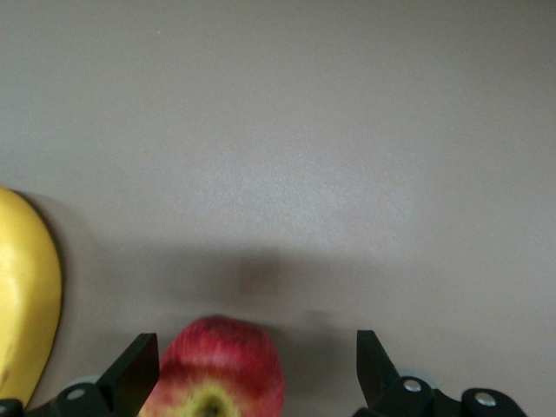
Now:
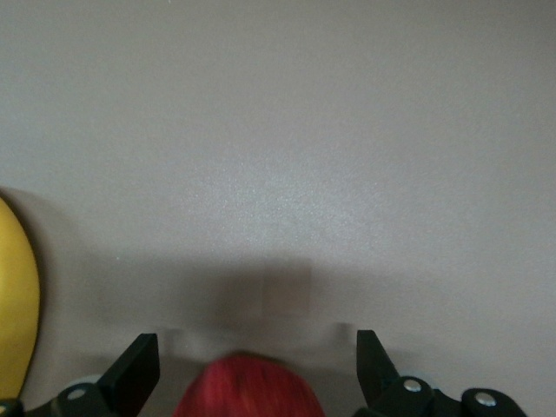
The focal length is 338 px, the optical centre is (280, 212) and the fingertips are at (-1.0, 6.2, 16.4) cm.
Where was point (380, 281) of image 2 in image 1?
[335, 267]
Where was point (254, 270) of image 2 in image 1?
[233, 259]
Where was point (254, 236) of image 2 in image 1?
[232, 230]
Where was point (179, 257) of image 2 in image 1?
[172, 248]
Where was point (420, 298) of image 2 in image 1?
[368, 280]
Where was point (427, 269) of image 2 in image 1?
[374, 256]
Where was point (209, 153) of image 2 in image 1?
[195, 162]
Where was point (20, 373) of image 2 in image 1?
[45, 350]
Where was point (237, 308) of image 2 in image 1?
[220, 292]
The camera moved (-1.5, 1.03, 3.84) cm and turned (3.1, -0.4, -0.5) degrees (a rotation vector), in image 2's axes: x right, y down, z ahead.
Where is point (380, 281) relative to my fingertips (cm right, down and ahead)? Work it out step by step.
Same point in image 1: (335, 267)
Lens distortion: small
Corrected for the turn = (335, 267) rotated by (-3.1, 0.4, 0.5) degrees = (337, 287)
Disparity in x = 337 - 380 = -43 px
Pixels from centre = 337 - 280 = 57 px
Depth = (focal length * move right - pixels from centre * move ahead) / disparity = (338 * (-1.5) - 57 * 3.84) / (-43) = (-507 - 218.88) / (-43) = -725.88 / (-43) = 16.9 cm
Right of the camera = (x - centre x) * depth / focal length = (380 - 280) * 16.9 / 338 = 5.0 cm
Down from the camera = (y - centre y) * depth / focal length = (281 - 212) * 16.9 / 338 = 3.4 cm
From the fingertips = (right, down, depth) - fingertips = (5.0, 3.4, 16.9) - (-1.0, 6.2, 16.4) = (6.0, -2.8, 0.5) cm
Is that point where the fingertips would close? no
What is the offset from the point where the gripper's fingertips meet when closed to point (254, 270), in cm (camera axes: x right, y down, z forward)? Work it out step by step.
Same point in image 1: (233, 259)
Lens distortion: small
Corrected for the turn = (233, 259) rotated by (-3.1, 0.4, 0.5) degrees = (234, 277)
Disparity in x = 234 - 254 = -20 px
Pixels from centre = 234 - 280 = -46 px
Depth = (focal length * move right - pixels from centre * move ahead) / disparity = (338 * (-1.5) - (-46) * 3.84) / (-20) = (-507 - (-176.64)) / (-20) = -330.36 / (-20) = 16.5 cm
Right of the camera = (x - centre x) * depth / focal length = (254 - 280) * 16.5 / 338 = -1.3 cm
Down from the camera = (y - centre y) * depth / focal length = (270 - 212) * 16.5 / 338 = 2.8 cm
From the fingertips = (right, down, depth) - fingertips = (-1.3, 2.8, 16.5) - (-1.0, 6.2, 16.4) = (-0.3, -3.4, 0.1) cm
Is that point where the fingertips would close? no
